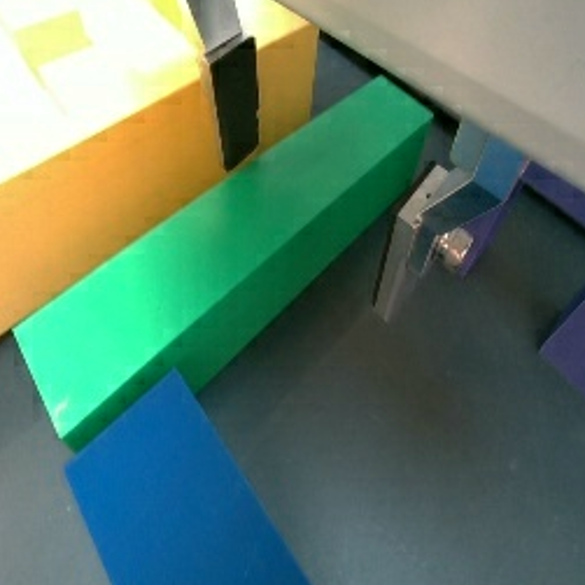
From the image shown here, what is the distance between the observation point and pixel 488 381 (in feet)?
0.543

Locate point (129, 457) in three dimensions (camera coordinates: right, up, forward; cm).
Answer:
(-4.6, -3.5, 10.1)

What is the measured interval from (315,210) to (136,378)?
8.4cm

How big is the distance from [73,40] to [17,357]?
0.412 feet

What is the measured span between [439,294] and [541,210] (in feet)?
0.312

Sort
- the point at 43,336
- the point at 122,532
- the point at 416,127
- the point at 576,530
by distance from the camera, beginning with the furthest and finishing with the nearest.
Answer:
the point at 416,127
the point at 576,530
the point at 43,336
the point at 122,532

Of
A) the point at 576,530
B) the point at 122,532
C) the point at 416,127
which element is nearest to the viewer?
the point at 122,532

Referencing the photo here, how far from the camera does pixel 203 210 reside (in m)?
0.147

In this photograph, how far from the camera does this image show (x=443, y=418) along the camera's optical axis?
0.510 feet

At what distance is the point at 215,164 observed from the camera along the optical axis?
0.193m

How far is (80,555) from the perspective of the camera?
0.397 ft

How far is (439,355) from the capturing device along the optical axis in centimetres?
16.9

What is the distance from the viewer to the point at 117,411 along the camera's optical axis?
0.376 ft

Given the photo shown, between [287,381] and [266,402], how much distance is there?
0.012 metres

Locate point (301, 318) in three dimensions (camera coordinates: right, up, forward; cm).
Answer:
(0.4, -0.9, 17.2)

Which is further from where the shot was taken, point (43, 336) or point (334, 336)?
point (334, 336)

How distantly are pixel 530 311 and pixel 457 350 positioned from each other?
49mm

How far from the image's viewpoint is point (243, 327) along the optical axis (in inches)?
5.95

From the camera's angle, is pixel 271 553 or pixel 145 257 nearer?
pixel 271 553

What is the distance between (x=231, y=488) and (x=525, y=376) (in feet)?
0.467

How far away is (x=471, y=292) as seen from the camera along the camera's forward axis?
0.619 feet

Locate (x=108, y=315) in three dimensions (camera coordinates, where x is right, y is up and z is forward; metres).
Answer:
(-0.062, -0.006, 0.121)

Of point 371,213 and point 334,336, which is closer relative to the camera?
point 334,336
